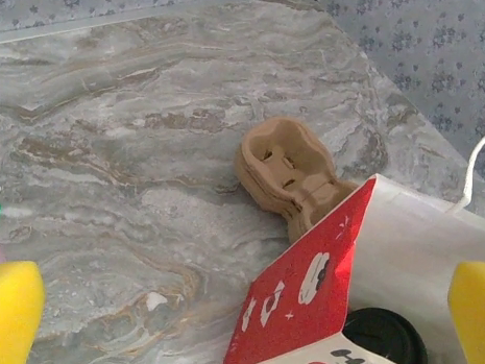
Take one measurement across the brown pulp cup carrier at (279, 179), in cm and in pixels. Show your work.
True span ≈ 11.2 cm
Edge pixels: (255, 200), (321, 144)
Span in pixels = sqrt((321 - 255)^2 + (200 - 144)^2) = 87 px
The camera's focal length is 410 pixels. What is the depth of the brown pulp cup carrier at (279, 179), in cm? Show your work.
Depth = focal length * true span / span in pixels = 410 * 11.2 / 87 = 52.8 cm
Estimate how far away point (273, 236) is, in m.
0.52
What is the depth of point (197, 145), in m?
0.57
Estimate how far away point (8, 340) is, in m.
0.08
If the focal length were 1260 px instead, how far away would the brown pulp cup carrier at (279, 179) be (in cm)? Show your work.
Depth = focal length * true span / span in pixels = 1260 * 11.2 / 87 = 162.2 cm
